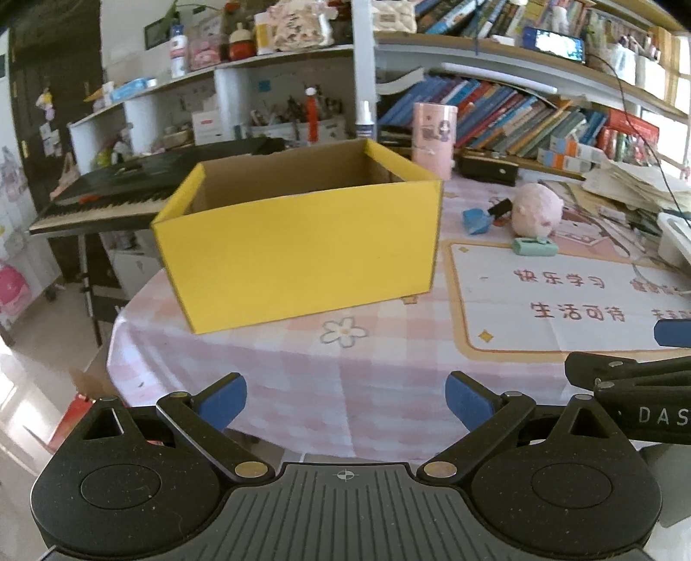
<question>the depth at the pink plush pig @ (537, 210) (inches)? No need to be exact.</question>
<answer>15 inches</answer>
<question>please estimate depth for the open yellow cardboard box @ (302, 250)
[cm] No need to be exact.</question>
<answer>26 centimetres</answer>
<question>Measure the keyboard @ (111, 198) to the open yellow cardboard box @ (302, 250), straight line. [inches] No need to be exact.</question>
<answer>31 inches</answer>
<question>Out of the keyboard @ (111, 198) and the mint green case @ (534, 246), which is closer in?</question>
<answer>The mint green case</answer>
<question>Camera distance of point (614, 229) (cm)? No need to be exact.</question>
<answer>46 centimetres</answer>
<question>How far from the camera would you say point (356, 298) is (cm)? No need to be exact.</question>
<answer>30 centimetres</answer>
